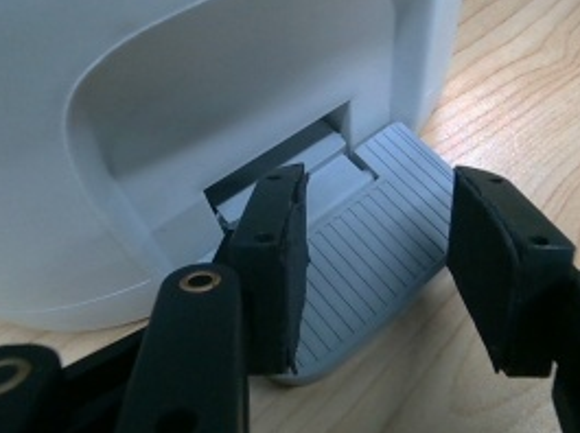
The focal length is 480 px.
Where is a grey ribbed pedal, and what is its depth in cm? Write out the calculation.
Position in the image: (379, 239)
Endpoints: (293, 384), (432, 153)
Size in pixels = √((432 − 293)² + (384 − 153)²) = 270 px
Actual size ≈ 5.9 cm
Distance from the camera = focal length × actual size / size in pixels = 480 × 5.9 / 270 = 10.5 cm
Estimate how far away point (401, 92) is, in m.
0.125
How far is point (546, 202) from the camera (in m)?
0.131
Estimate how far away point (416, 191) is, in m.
0.105
